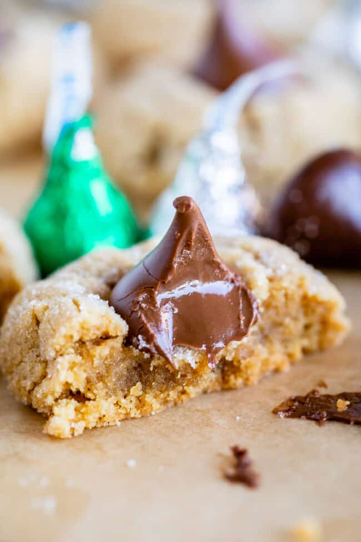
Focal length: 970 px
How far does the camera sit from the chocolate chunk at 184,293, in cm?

13.3 cm

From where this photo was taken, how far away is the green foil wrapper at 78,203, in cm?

16.5 cm

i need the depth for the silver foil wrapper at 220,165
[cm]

17.6 cm

